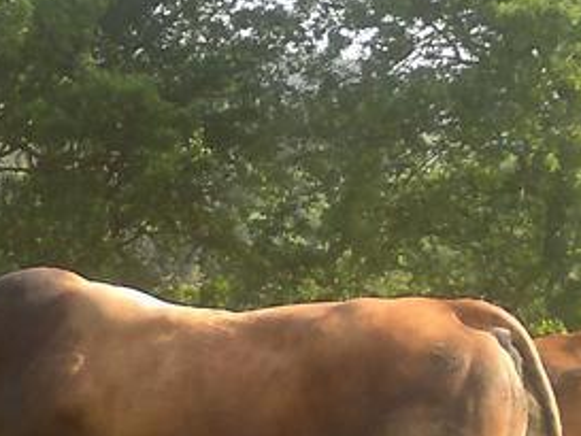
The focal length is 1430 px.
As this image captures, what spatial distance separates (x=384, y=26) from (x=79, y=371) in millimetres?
14775

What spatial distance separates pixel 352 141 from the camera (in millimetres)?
21728

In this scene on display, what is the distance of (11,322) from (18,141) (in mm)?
13867

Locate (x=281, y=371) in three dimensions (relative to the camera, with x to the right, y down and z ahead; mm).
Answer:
(-45, 802, 7493)

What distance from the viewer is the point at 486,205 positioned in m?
21.6

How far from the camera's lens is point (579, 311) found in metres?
20.7

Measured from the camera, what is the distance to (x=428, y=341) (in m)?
7.32

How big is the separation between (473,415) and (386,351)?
55cm

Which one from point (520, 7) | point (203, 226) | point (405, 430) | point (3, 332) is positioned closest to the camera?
point (405, 430)

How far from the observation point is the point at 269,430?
738cm

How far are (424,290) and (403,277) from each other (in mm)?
749

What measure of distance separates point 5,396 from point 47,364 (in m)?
0.40

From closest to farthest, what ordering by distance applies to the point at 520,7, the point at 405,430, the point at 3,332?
the point at 405,430, the point at 3,332, the point at 520,7

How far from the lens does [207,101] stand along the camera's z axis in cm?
2288

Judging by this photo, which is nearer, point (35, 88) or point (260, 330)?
point (260, 330)

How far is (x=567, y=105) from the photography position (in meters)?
19.2

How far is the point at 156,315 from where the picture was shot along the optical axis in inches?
325

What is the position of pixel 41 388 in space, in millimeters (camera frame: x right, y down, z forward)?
(-1432, 979, 8191)

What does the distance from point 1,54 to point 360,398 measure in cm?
1524

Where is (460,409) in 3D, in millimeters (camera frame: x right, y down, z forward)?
(843, 949, 7112)

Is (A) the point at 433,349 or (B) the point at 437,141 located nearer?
(A) the point at 433,349

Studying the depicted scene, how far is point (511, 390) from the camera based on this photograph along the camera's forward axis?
733cm
